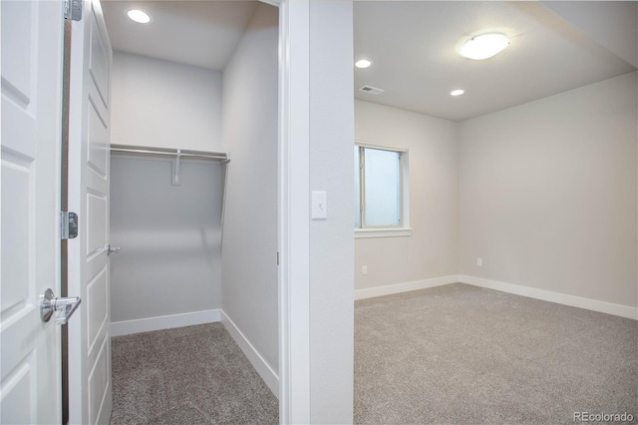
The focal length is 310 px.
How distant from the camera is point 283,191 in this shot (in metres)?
1.35

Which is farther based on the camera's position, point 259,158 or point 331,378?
point 259,158

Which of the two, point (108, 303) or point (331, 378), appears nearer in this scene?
point (331, 378)

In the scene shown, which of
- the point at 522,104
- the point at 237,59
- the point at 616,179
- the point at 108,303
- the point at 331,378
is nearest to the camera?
the point at 331,378

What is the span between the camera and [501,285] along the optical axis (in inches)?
174

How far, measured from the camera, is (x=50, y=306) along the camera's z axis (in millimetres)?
816

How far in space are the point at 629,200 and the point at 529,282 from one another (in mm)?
1444

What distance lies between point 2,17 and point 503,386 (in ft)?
8.99

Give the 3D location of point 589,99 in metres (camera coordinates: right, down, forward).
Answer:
(3.10, -1.30, 3.57)

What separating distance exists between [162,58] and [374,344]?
325cm

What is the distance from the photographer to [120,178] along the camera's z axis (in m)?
2.83

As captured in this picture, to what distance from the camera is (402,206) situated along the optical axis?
4.60 metres

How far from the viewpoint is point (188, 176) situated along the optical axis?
10.2 feet

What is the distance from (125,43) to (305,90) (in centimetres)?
229

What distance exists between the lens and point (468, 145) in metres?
4.89

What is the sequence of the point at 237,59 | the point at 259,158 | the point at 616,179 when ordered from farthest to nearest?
1. the point at 616,179
2. the point at 237,59
3. the point at 259,158

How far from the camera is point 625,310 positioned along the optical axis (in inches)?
130

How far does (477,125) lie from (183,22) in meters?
4.17

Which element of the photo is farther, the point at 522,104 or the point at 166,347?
the point at 522,104

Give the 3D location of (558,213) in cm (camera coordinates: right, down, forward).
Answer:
(296, 2, 385)

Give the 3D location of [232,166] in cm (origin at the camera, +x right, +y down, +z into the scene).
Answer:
(-77, -42, 280)

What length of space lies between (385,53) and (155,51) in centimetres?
208

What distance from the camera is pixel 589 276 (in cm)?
359
